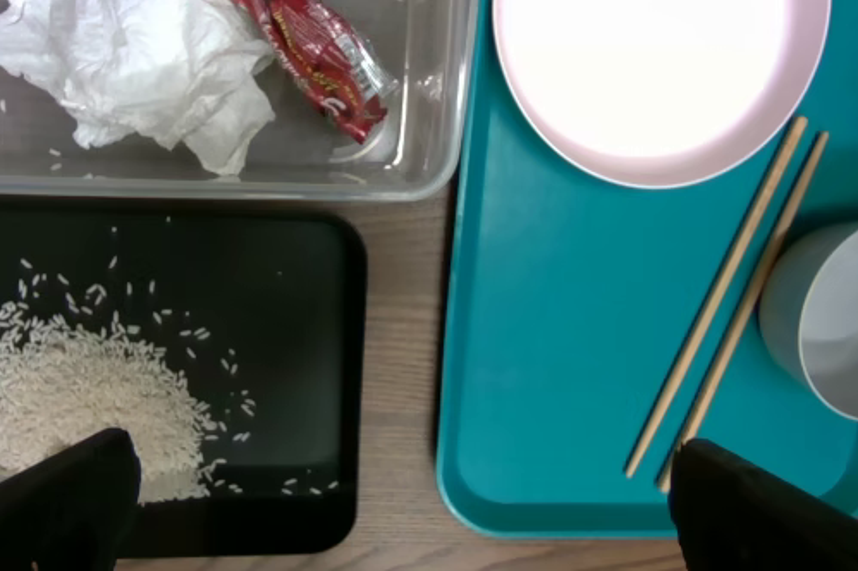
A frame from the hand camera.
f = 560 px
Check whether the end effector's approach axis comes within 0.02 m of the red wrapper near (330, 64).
no
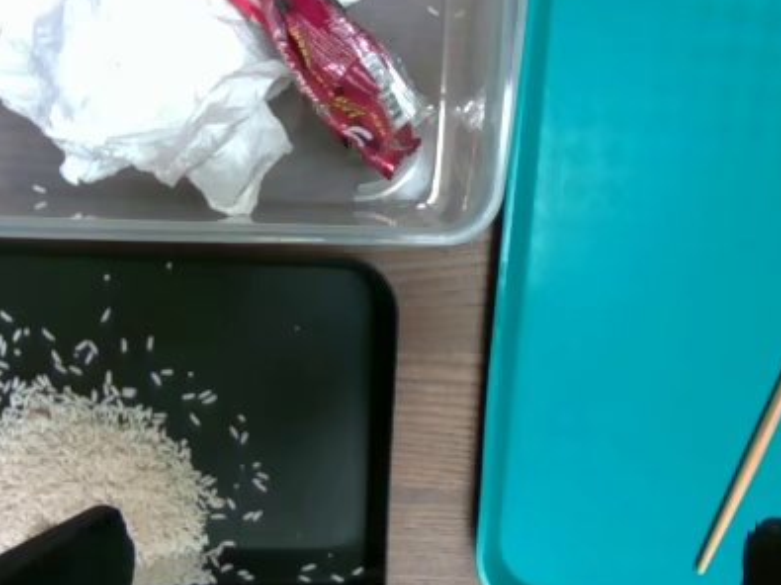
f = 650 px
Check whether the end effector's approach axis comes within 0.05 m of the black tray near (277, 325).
no
